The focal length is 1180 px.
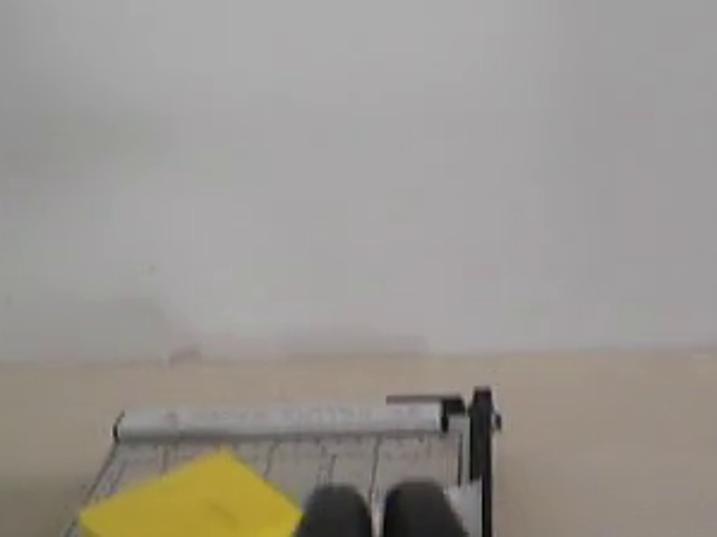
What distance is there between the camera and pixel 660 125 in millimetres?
637

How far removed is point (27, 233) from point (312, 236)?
17.4 cm

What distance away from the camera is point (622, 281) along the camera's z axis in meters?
0.680

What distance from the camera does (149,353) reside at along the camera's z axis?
742mm

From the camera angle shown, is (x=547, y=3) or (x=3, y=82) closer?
(x=547, y=3)

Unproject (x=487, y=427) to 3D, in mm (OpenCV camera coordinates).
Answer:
(61, 75, 559)

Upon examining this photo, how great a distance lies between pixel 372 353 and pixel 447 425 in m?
0.159

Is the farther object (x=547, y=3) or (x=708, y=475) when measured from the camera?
(x=547, y=3)

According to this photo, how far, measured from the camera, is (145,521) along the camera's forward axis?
1.365ft

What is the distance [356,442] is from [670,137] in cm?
24.1

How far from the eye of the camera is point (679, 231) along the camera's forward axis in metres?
0.661

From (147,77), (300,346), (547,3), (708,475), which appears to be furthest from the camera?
(300,346)

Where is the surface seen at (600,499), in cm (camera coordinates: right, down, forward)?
(11.6, 11.1, 56.6)

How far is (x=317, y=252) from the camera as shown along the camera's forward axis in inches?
27.43

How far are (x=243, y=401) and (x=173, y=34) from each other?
0.699 ft

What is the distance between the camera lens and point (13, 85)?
26.60 inches

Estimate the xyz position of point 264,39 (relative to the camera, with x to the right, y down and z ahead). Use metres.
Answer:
(-0.051, -0.125, 0.644)

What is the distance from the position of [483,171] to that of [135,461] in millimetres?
247

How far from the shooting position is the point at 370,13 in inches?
24.80

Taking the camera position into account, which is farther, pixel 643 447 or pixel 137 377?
pixel 137 377

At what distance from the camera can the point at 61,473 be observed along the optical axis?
636mm

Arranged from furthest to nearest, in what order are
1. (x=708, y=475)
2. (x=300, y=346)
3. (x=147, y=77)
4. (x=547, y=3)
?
(x=300, y=346)
(x=147, y=77)
(x=547, y=3)
(x=708, y=475)

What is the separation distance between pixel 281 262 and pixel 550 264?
158mm
